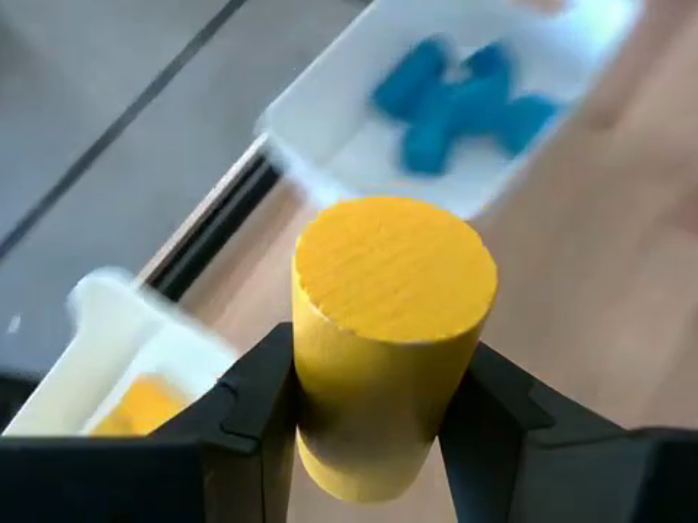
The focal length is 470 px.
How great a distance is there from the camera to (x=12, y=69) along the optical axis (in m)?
2.13

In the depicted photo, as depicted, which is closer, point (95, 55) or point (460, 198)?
point (460, 198)

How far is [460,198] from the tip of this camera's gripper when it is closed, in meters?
0.24

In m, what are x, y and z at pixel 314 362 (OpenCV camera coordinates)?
(-0.005, 0.015, 0.071)

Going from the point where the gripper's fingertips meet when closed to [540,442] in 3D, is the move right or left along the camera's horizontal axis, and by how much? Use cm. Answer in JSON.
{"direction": "right", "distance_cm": 2.1}

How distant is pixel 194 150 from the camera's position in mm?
1676

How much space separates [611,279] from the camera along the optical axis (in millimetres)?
290

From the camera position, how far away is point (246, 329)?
32.2 cm

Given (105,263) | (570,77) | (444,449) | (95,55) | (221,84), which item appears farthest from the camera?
(95,55)

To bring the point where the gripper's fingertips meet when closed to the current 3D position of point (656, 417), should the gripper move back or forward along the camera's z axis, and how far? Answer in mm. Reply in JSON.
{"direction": "forward", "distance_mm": 146}

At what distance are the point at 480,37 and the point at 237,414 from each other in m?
0.37

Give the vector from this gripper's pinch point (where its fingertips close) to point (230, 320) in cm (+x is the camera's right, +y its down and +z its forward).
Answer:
(-8.7, 2.1, 21.7)

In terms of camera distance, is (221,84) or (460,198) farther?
(221,84)

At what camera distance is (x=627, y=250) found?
295mm

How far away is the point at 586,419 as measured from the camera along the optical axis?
0.07 m

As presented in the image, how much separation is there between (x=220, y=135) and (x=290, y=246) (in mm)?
1475

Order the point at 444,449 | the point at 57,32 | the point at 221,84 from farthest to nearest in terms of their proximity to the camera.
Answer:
the point at 57,32 → the point at 221,84 → the point at 444,449

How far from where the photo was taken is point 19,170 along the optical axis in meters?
1.82

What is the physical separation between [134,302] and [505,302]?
229 mm

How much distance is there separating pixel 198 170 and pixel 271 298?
142.9 cm

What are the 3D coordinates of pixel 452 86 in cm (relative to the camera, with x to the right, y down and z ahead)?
(7.2, -12.2, 33.4)

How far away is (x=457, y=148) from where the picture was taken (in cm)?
34.3

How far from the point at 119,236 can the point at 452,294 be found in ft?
5.62

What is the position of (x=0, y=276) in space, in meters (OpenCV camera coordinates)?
(-1.249, 0.055, 1.604)

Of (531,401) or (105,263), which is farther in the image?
(105,263)

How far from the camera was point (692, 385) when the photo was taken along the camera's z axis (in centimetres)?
25.9

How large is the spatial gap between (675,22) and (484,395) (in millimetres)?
407
